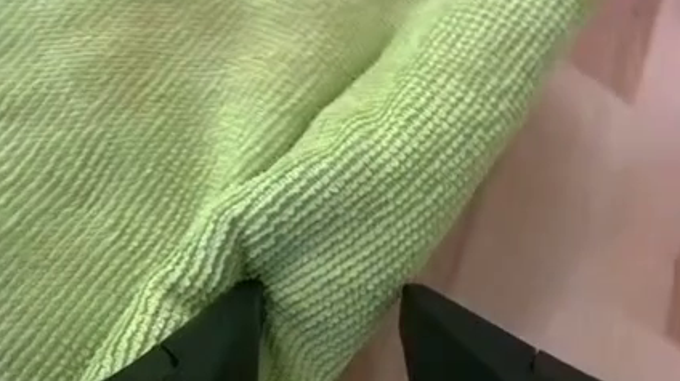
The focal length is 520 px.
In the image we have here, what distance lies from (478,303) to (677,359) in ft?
0.214

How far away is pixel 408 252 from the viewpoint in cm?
10.2

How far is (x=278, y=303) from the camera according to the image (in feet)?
0.325

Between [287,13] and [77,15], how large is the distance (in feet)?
0.158

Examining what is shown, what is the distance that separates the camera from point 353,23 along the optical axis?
133 mm

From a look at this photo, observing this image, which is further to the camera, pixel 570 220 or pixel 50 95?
pixel 570 220

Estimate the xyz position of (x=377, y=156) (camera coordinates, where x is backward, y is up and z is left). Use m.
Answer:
(-0.102, 0.006, -0.007)

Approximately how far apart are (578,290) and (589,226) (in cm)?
1.9

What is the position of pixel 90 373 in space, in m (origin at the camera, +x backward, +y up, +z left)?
(-0.093, -0.035, 0.047)

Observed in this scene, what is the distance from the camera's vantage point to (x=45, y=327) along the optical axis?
0.094m

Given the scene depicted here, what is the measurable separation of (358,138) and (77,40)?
6.5 cm

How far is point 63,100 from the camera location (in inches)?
4.16

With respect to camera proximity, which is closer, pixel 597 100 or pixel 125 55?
pixel 125 55

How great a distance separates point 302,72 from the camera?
122 millimetres

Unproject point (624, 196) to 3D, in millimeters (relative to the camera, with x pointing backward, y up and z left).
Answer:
(-160, -2, -83)

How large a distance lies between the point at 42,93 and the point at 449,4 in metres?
0.090

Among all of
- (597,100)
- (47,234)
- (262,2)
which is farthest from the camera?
(597,100)

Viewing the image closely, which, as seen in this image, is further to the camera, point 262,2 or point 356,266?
point 262,2

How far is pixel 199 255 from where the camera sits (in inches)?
3.78

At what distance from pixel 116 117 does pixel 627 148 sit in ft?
0.479

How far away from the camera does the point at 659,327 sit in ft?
0.502

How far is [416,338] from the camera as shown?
9.6cm

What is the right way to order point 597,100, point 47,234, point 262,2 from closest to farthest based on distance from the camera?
1. point 47,234
2. point 262,2
3. point 597,100
